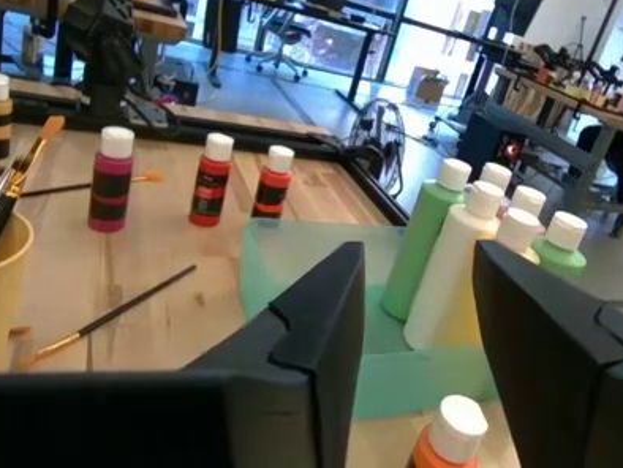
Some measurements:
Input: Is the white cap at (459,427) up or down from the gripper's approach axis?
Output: down
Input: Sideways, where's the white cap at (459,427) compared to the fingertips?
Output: 2.9 centimeters right
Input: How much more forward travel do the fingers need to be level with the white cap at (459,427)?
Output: about 10.3 centimeters
